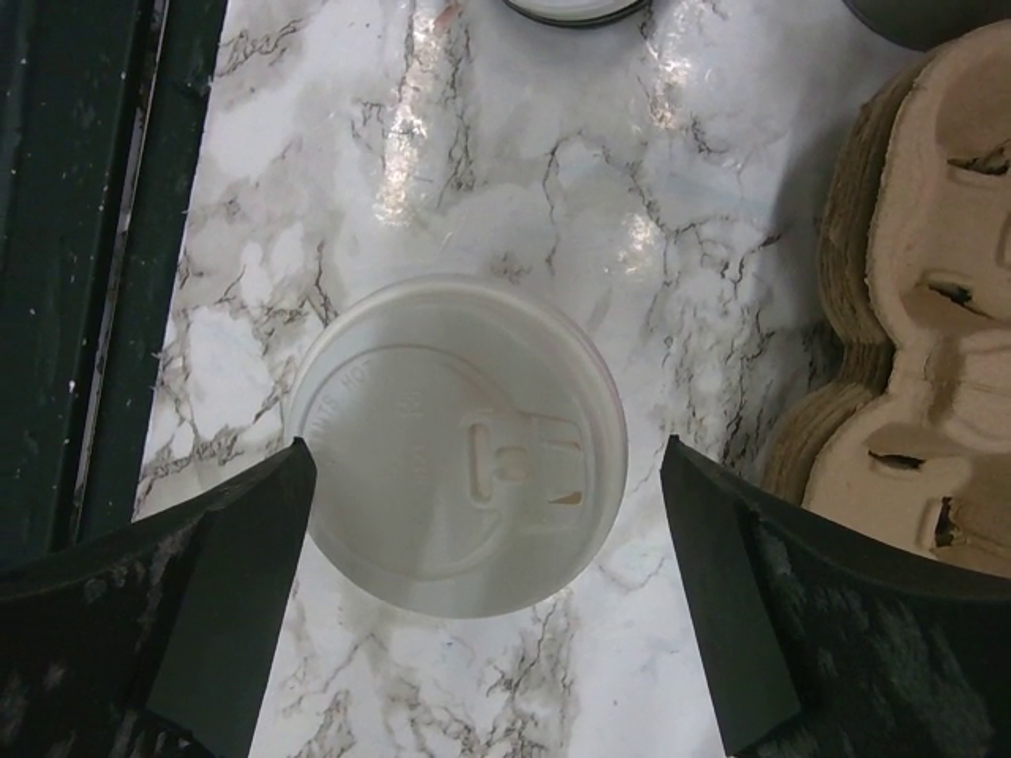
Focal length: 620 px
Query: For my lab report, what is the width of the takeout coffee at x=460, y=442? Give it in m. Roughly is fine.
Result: I'd estimate 0.08 metres.
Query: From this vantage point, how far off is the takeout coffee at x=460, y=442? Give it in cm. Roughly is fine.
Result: Approximately 15 centimetres.
